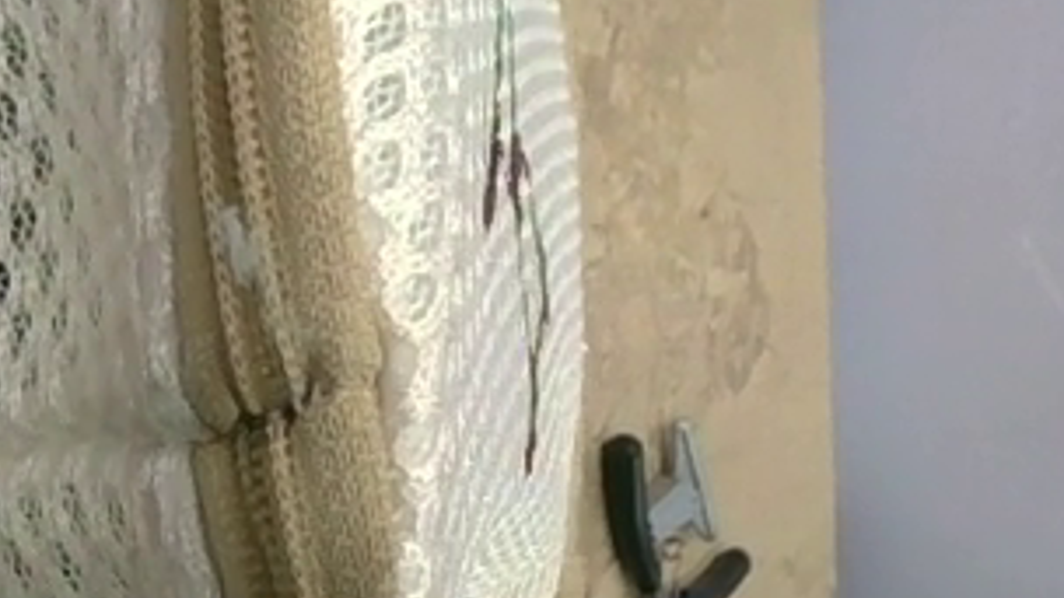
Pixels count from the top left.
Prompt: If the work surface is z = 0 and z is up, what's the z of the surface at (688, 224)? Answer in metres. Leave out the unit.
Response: 0.000

